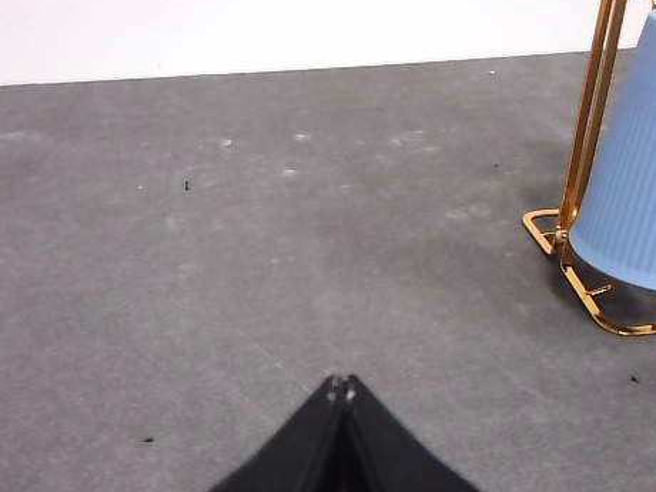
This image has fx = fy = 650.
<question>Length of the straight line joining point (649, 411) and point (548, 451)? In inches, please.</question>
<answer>2.1</answer>
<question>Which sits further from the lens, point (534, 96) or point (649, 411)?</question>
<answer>point (534, 96)</answer>
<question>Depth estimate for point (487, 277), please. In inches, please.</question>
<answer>14.5</answer>
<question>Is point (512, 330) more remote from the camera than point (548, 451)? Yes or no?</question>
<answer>yes</answer>
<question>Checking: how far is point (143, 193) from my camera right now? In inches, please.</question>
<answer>18.5</answer>
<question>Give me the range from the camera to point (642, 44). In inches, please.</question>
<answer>10.6</answer>
